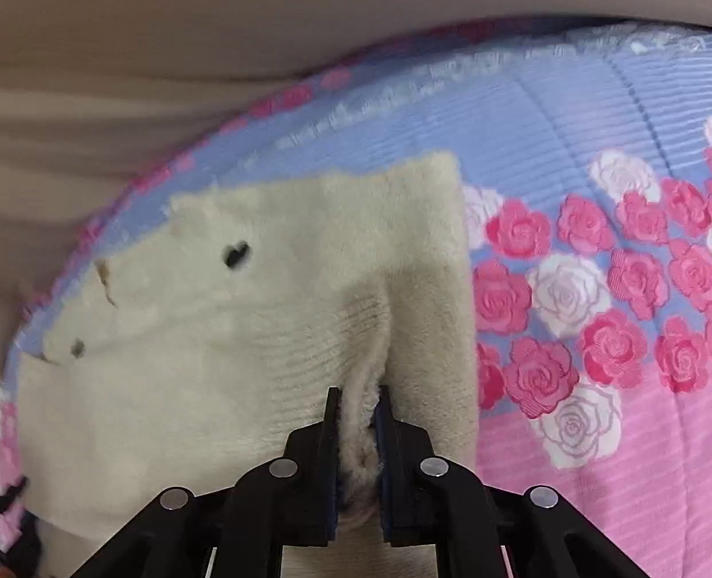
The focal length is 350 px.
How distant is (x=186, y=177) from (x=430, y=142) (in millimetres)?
240

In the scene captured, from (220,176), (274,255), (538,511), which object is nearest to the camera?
(538,511)

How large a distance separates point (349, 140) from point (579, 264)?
14.9 cm

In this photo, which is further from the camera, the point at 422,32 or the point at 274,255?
the point at 422,32

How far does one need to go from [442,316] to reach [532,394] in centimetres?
4.5

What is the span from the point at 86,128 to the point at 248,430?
1.133 feet

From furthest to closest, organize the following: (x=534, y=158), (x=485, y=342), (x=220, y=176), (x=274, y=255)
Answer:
(x=220, y=176) → (x=274, y=255) → (x=534, y=158) → (x=485, y=342)

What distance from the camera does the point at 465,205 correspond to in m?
0.148

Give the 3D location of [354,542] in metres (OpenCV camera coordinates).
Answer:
(-0.001, 0.087, 0.099)

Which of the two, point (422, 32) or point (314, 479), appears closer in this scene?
point (314, 479)

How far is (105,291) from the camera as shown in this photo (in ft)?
0.815

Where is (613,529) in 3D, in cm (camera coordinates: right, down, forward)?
(8.3, 7.5, 6.9)

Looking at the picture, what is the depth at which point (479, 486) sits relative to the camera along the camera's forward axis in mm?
67

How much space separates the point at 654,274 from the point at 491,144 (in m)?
0.099

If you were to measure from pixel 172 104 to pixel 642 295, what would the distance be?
1.234 feet

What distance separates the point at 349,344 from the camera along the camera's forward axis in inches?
5.37

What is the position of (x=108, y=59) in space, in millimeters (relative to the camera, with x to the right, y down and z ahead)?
(-211, -201, 197)

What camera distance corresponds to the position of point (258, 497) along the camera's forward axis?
2.52 inches

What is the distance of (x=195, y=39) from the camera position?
0.690ft

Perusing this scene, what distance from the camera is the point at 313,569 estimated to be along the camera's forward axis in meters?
0.099

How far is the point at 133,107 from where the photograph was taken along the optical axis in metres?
0.256

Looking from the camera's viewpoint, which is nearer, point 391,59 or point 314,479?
point 314,479

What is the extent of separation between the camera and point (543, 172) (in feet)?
0.451
